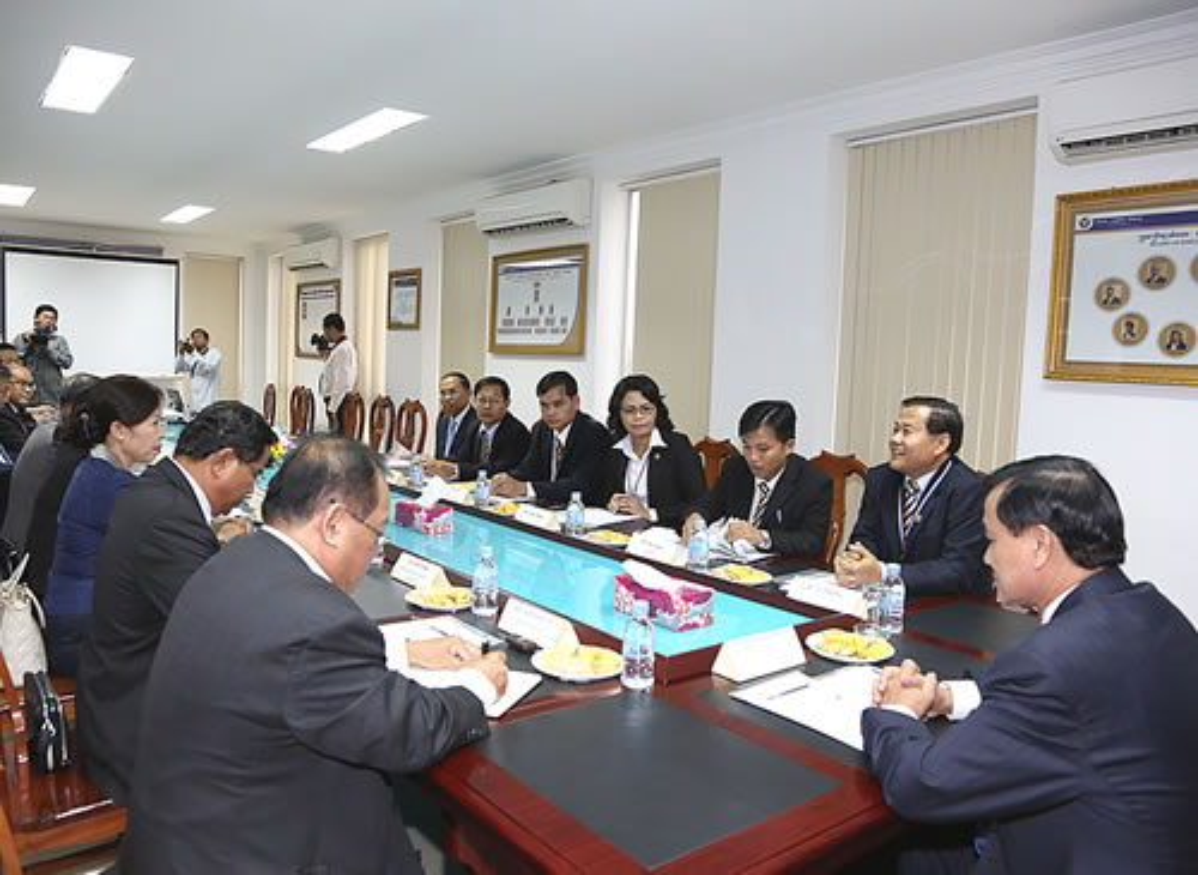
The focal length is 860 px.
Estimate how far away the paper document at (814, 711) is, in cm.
156.9
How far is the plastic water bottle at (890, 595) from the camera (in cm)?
198.9
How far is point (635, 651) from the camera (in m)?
1.613
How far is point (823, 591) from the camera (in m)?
2.218
